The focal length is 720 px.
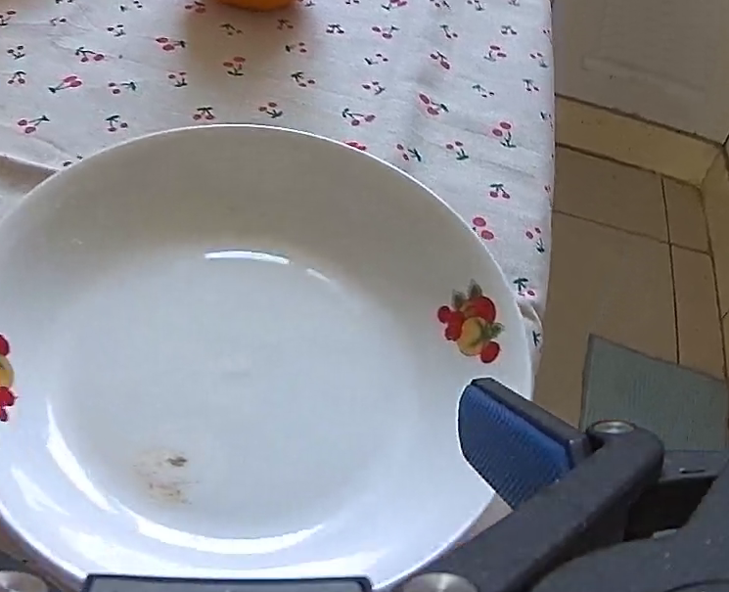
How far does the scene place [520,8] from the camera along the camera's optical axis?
18.19 inches

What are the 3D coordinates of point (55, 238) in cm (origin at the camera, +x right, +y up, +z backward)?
(-10.8, 1.9, -24.0)

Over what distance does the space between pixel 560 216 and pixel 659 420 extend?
0.37 metres

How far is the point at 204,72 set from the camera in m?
0.37

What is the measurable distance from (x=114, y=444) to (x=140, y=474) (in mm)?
15

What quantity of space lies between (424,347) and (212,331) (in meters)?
0.07

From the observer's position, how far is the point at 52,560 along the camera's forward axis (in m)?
0.15

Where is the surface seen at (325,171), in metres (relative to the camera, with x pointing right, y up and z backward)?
(-0.014, 0.046, -0.271)

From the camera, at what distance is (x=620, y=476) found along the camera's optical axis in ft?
0.28

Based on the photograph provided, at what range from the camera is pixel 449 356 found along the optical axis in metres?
0.25

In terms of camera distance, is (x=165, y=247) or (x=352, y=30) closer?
(x=165, y=247)

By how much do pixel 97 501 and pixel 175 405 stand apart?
48 mm

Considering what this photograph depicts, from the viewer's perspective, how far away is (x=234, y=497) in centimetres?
21.0

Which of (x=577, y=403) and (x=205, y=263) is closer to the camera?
(x=205, y=263)

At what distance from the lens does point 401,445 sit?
0.23m

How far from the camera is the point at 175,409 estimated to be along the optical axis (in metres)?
0.23

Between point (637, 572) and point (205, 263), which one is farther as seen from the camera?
point (205, 263)

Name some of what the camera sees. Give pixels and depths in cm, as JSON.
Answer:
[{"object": "tiled floor", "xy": [644, 226], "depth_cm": 115.3}, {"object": "top plate", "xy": [242, 351], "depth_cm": 25.3}]
